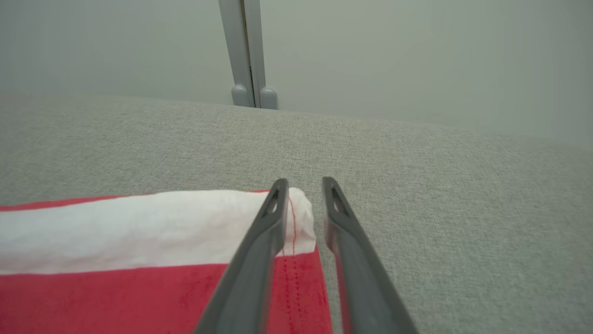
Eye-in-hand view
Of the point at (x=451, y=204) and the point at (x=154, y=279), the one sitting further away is the point at (x=451, y=204).
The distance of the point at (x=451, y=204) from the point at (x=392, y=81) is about 385 millimetres.
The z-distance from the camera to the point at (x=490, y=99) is 471 millimetres.
